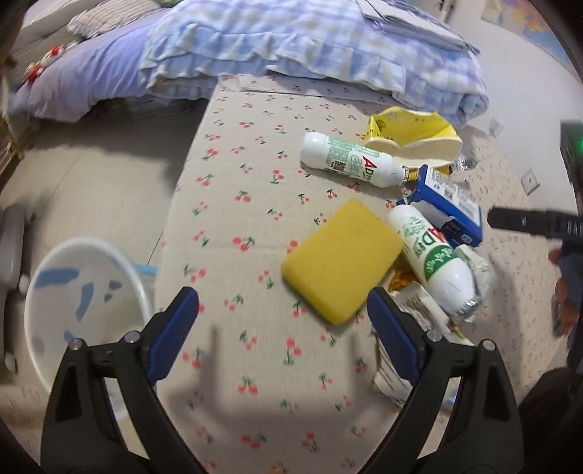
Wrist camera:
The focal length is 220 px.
In three-dimensional space, how far apart are pixel (249, 203) and pixel (237, 263)? [centimetres]
Answer: 5.6 centimetres.
Guess how far pixel (460, 296) is from the lens. [centimetres]
Answer: 10.6 centimetres.
Is pixel (298, 408) more than 5.6 centimetres from where the picture was taken? Write 1 for yes and 0 for no.
Answer: 1
What's the distance from my viewpoint to pixel (369, 259)? [centimetres]
Answer: 15.1 centimetres.
What depth would a depth sensor at the camera report for pixel (237, 263)? [centimetres]
Answer: 16.9 centimetres.
Is the distance from the camera to pixel (249, 203) smaller than the distance from the camera to pixel (391, 135)? Write 1 for yes and 0 for no.
Answer: 1
Under 100 centimetres from the camera, pixel (139, 107)? Write 1 for yes and 0 for no.
Answer: 1
Calculate the distance from pixel (391, 135) to pixel (369, 259). [centimetres]
Answer: 18.3 centimetres.
